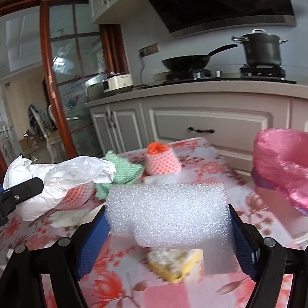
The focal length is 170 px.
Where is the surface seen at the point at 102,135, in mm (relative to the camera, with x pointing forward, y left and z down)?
(1505, 480, -172)

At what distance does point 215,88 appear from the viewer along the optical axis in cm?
56.4

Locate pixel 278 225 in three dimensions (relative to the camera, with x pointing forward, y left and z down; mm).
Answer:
(205, -205, 117)

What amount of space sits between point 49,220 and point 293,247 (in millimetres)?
505

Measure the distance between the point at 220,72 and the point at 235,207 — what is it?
598 mm

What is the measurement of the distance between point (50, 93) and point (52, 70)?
0.23m

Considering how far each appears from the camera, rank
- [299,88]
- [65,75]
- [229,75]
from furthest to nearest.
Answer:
[65,75], [229,75], [299,88]

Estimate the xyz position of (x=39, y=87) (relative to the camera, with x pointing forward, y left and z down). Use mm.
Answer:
(4531, 3988, -2356)

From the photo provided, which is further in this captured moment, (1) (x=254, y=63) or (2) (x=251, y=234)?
(1) (x=254, y=63)

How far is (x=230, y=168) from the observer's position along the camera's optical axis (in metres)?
0.39

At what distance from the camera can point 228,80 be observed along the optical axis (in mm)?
546

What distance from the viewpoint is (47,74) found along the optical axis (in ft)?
3.98

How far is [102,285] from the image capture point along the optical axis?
184mm

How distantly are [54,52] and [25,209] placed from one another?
5.703 feet

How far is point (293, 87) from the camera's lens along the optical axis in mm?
352

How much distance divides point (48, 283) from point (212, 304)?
26.2 centimetres

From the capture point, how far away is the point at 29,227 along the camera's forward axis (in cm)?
31.9

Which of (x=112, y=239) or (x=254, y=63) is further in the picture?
(x=254, y=63)

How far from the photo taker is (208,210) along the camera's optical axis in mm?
104

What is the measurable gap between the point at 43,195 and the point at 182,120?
0.70 m

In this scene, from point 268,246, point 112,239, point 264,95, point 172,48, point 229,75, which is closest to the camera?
point 268,246

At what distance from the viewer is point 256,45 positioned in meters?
0.54

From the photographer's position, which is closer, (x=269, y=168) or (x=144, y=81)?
(x=269, y=168)
